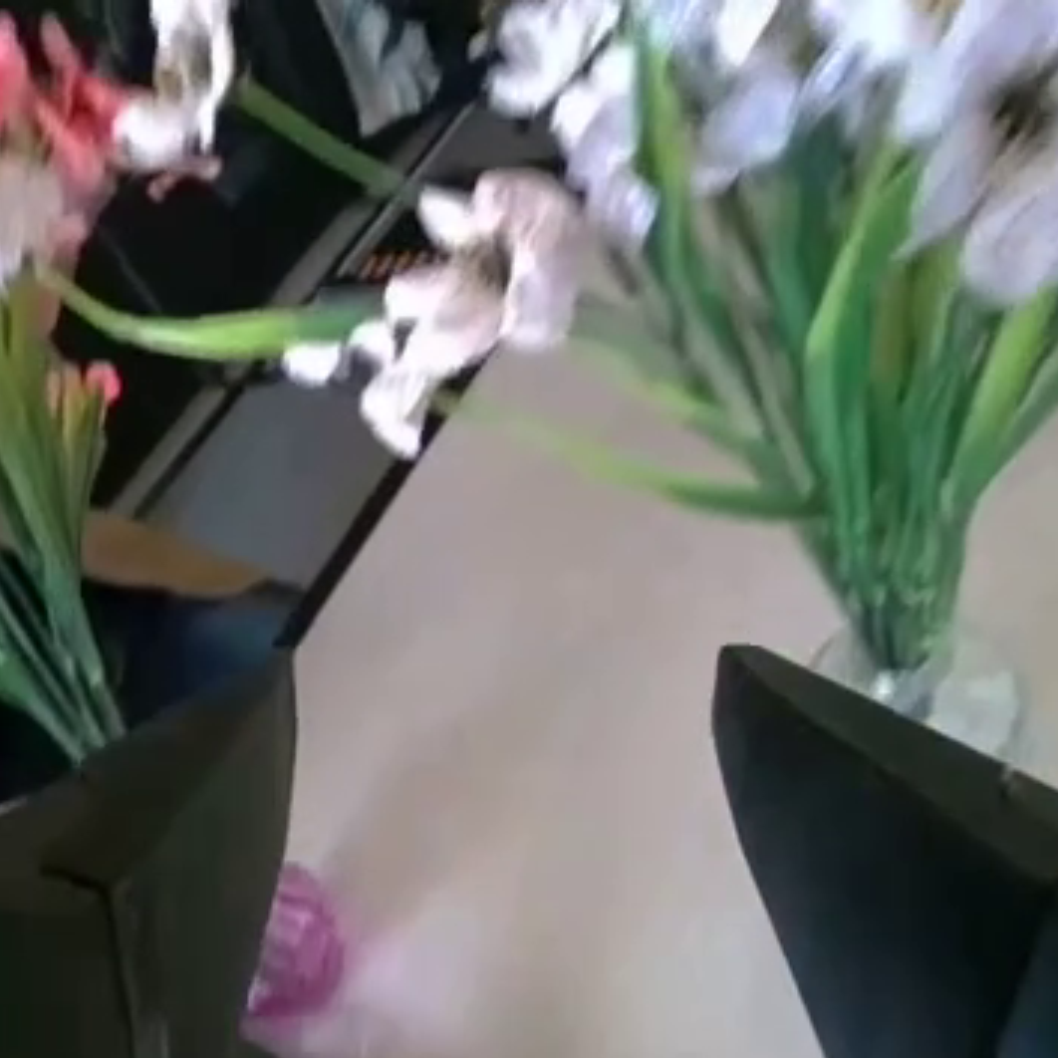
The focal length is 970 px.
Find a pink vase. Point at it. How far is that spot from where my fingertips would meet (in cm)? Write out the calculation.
Where the fingertips would meet: pixel (506, 701), depth ≈ 10.9 cm
Pink vase: pixel (300, 972), depth ≈ 40.6 cm
Forward = object depth - fingertip depth = 40.6 - 10.9 = 29.7 cm
Right of the fingertips ≈ -5.8 cm
Down from the fingertips ≈ 16.6 cm
Straight-line distance = sqrt(forward^2 + right^2 + down^2) = sqrt(29.7^2 + (-5.8)^2 + 16.6^2) = 34.5 cm
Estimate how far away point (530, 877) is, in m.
0.401
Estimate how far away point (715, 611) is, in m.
0.447
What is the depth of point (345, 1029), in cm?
39.3
